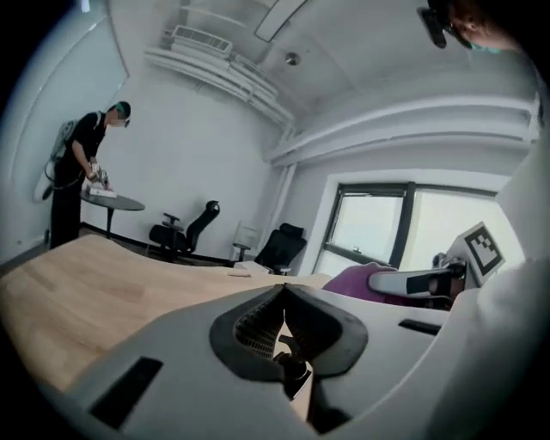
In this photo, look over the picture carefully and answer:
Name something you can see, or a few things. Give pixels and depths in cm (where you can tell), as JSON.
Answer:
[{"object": "cloth", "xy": [354, 279], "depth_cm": 15.7}, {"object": "person", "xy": [82, 173]}]

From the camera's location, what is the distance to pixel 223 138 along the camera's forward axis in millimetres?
1771

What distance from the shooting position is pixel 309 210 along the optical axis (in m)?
1.69

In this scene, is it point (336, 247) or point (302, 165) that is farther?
point (302, 165)

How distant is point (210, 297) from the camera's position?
0.33 m

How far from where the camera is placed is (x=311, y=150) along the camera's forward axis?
1.48 m

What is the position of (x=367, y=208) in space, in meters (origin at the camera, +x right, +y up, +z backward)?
(1.037, 0.137, -1.365)

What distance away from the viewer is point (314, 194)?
1686 millimetres

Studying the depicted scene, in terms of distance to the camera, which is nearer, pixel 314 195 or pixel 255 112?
pixel 314 195

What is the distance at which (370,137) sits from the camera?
35.44 inches

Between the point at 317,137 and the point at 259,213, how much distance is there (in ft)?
4.96

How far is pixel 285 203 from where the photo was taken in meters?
2.18

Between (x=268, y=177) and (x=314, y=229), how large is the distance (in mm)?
1296

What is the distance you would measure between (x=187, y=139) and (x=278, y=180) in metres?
1.65

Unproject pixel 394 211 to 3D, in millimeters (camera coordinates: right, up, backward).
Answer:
(1201, 85, -1093)

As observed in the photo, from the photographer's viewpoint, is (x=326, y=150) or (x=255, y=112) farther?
(x=255, y=112)

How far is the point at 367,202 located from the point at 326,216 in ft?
1.78

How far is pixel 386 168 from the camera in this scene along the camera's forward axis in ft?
3.23
